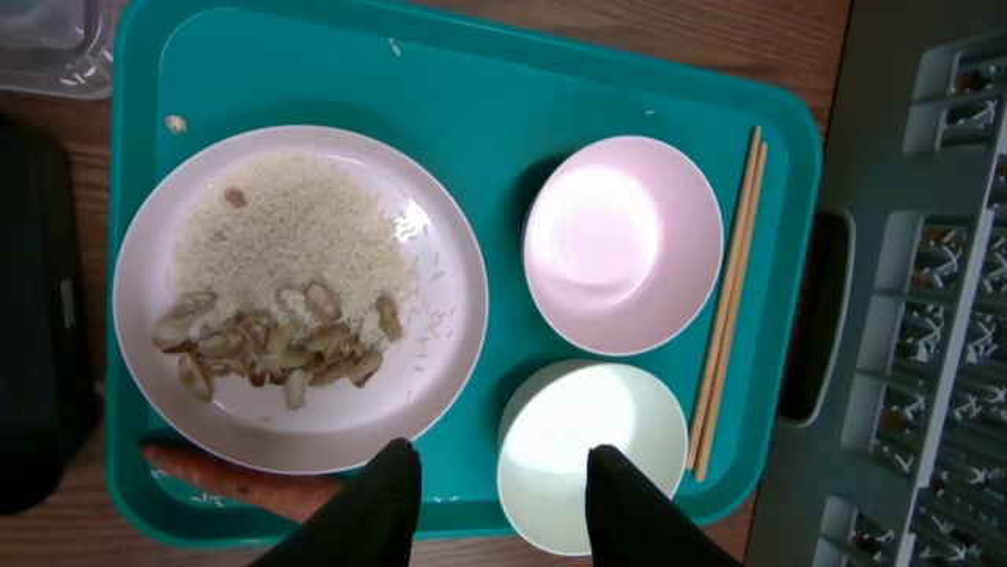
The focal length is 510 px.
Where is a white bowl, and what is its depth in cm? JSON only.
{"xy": [323, 438], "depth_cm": 29.6}
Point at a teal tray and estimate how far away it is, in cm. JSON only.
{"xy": [491, 96], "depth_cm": 29.6}
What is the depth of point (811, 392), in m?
0.36
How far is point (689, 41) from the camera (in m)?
0.32
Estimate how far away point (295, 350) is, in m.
0.27
